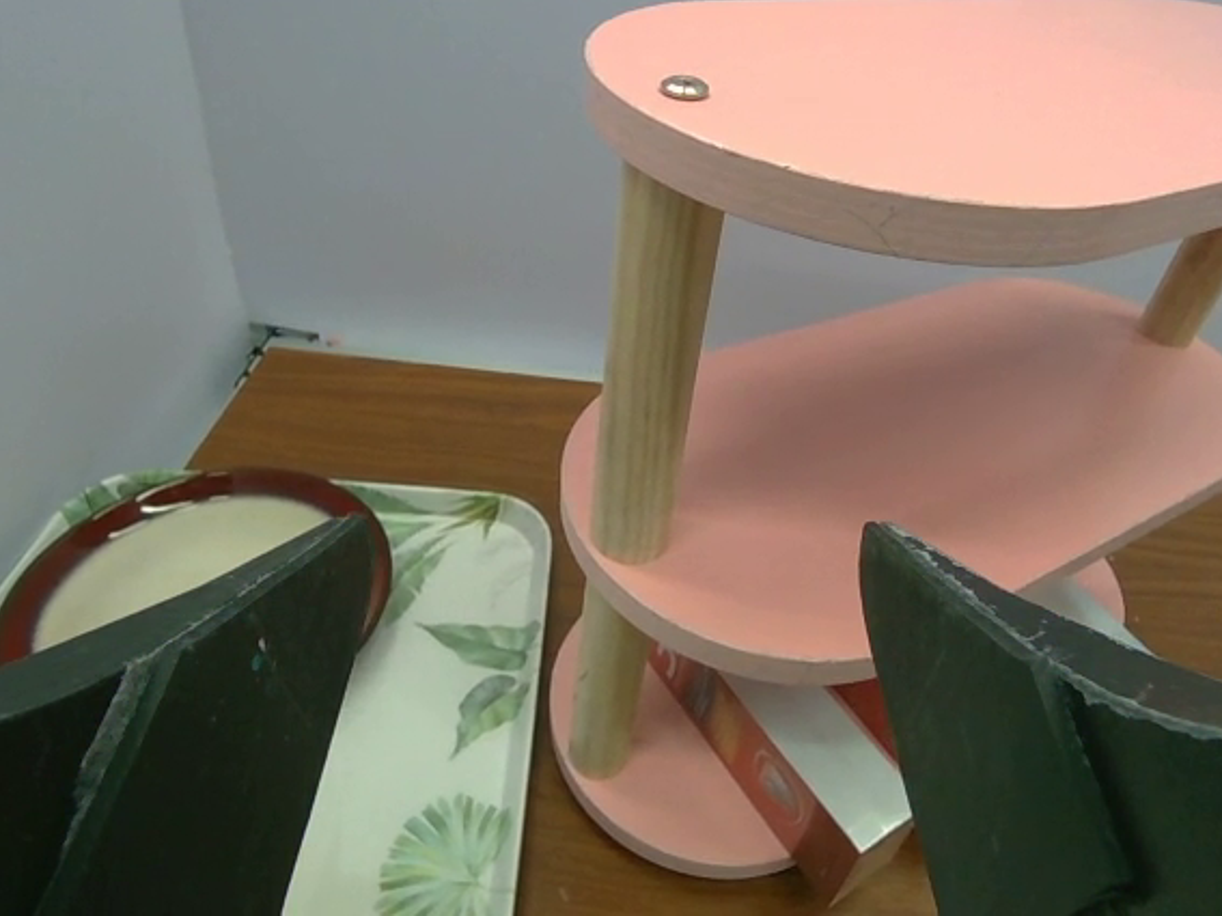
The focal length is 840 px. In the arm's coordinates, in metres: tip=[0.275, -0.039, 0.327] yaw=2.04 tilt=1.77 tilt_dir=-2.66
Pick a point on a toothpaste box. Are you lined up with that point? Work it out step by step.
Toothpaste box: pixel (807, 753)
Spot straight below the gripper: (580, 869)
Error right in the picture ≈ 0.100 m
Error up in the picture ≈ 0.101 m
Picture right, in the arm's axes = (cos(yaw), sin(yaw)) = (cos(2.04), sin(2.04)) = (-0.452, 0.892)
Picture up, in the arm's axes = (-sin(yaw), cos(yaw)) = (-0.892, -0.452)
Move = error right × picture right + error up × picture up = 0.100 × (-0.452, 0.892) + 0.101 × (-0.892, -0.452) = (-0.135, 0.044) m
New position = tip + move = (0.275, -0.039) + (-0.135, 0.044) = (0.140, 0.005) m
Length of the move = √((-0.135)² + 0.044²) = 0.142 m
Lined up (within 0.02 m)? 0.142 ≥ 0.02, so no
